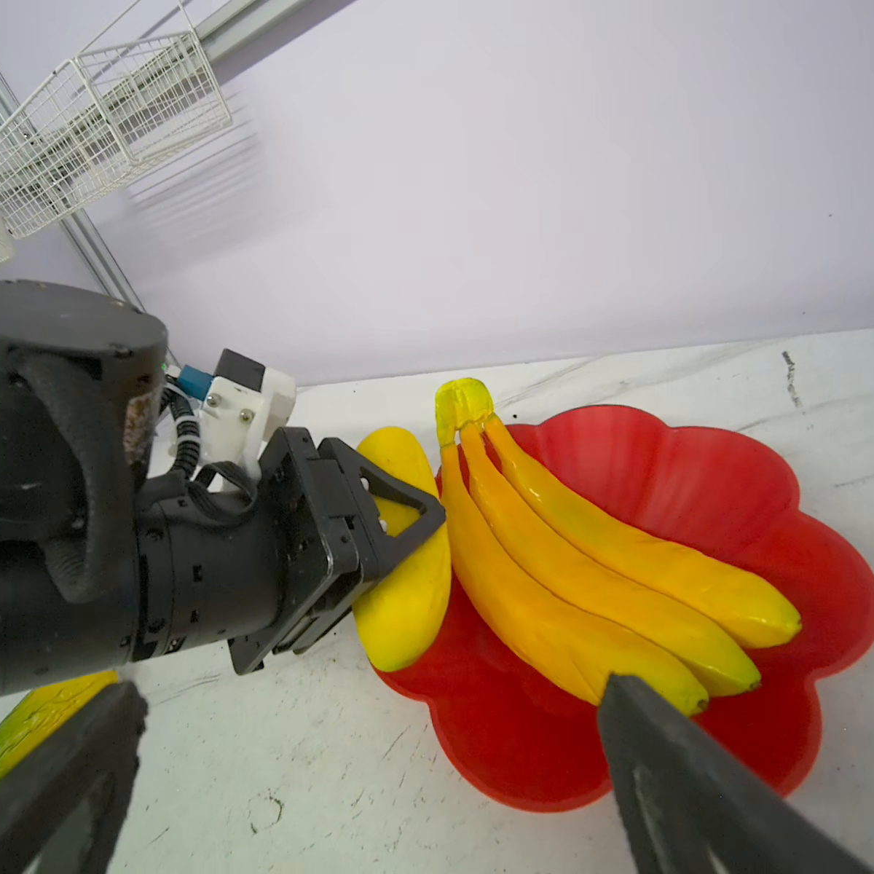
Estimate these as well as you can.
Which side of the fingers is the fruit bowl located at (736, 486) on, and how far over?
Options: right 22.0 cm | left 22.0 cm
right 22.0 cm
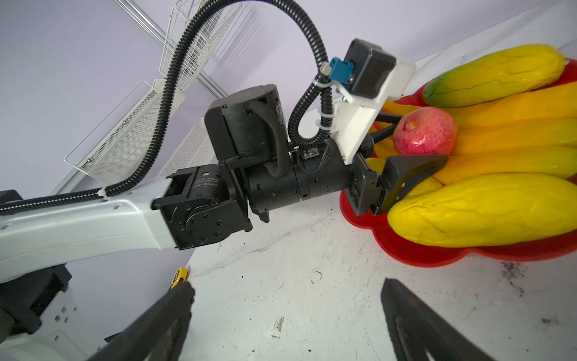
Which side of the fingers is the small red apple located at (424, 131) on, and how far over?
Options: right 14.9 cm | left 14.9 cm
right 14.9 cm
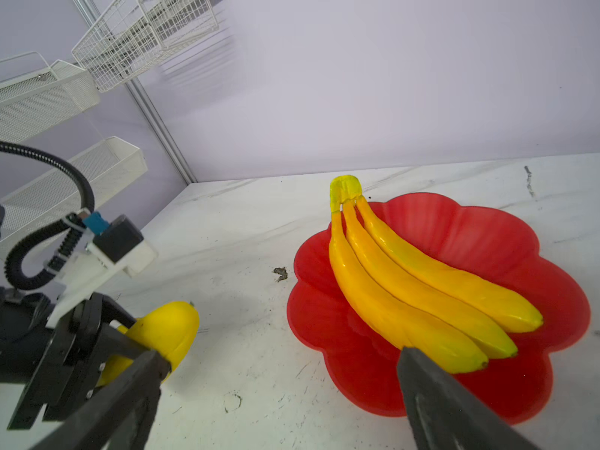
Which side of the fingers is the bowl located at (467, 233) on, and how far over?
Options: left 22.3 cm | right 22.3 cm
right 22.3 cm
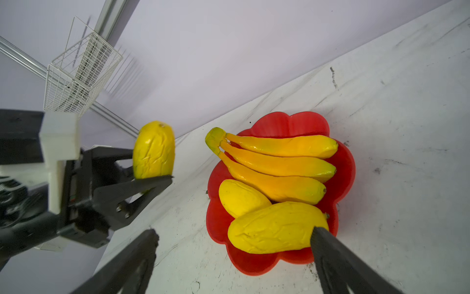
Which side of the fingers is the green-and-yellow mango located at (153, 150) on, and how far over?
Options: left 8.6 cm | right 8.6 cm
left 8.6 cm
